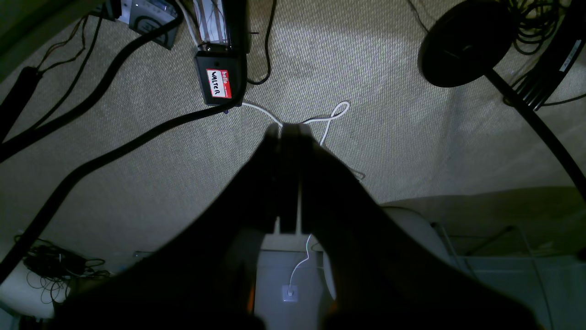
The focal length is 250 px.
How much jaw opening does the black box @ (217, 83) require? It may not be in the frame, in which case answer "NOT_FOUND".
0.107 m.

